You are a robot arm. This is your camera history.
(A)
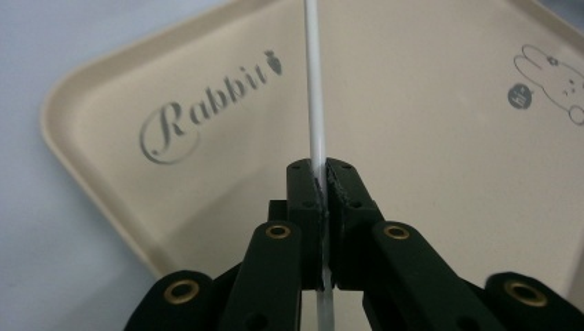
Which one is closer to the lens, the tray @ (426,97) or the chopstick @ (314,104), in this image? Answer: chopstick
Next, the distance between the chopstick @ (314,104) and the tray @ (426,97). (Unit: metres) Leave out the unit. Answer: 0.133
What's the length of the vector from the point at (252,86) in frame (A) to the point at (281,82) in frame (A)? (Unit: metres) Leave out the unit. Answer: 0.019
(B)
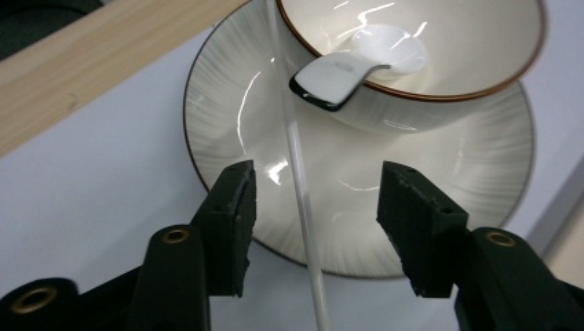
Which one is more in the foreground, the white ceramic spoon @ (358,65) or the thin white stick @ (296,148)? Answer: white ceramic spoon
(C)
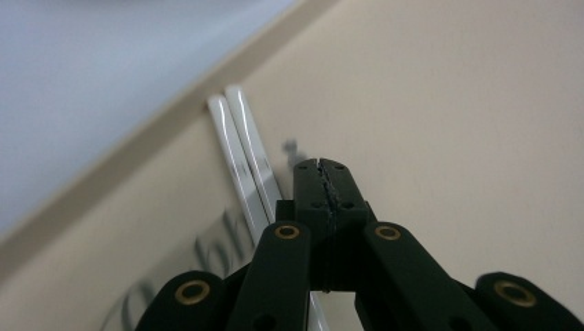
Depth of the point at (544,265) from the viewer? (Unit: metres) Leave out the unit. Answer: 0.122
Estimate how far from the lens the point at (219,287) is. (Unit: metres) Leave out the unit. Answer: 0.056
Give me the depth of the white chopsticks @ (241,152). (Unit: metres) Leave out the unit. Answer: 0.121
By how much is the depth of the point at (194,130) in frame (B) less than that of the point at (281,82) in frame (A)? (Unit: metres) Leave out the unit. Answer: 0.042
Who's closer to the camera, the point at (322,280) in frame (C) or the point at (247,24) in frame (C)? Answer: point at (322,280) in frame (C)
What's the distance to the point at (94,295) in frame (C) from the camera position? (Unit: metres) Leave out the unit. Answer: 0.099
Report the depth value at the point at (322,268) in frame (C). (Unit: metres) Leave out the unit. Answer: 0.080
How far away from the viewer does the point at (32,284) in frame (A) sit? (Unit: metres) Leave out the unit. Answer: 0.121
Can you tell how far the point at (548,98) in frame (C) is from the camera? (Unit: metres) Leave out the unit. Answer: 0.150
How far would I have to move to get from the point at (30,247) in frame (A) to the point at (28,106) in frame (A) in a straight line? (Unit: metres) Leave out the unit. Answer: 0.075
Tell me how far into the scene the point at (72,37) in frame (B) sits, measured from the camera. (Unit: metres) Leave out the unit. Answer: 0.232
